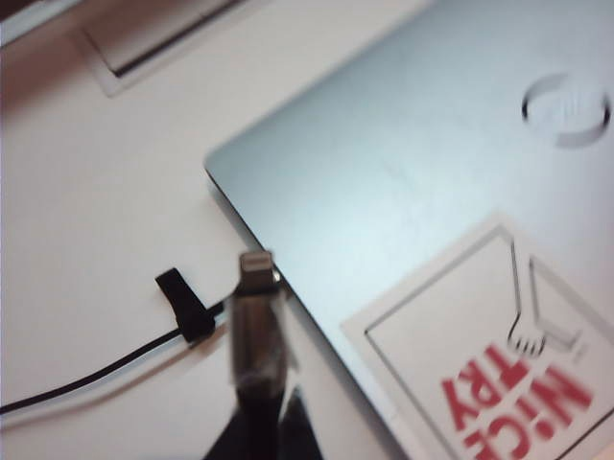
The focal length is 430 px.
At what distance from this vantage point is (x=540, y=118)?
0.223 m

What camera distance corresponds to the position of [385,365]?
0.588 feet

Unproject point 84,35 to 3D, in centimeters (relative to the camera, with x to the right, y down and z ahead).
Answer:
(-20.3, -17.3, 38.6)

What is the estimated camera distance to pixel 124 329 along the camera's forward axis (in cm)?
23.2

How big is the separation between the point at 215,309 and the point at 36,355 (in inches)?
4.09

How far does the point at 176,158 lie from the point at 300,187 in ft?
0.343

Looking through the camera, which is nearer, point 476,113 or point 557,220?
point 557,220

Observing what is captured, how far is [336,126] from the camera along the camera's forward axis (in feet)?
0.813

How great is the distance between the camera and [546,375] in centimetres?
16.7

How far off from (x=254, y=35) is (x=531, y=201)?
241 millimetres

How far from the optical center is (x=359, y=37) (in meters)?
0.310

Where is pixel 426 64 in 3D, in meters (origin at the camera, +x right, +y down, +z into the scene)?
(0.065, -0.098, 0.257)

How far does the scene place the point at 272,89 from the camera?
0.302 metres

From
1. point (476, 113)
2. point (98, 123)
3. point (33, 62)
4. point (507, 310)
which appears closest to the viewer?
point (507, 310)

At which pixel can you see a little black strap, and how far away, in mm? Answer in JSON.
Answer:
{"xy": [184, 305], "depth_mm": 226}

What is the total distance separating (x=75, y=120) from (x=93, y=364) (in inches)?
7.74

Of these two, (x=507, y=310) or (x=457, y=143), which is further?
(x=457, y=143)

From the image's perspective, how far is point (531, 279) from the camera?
0.608 feet
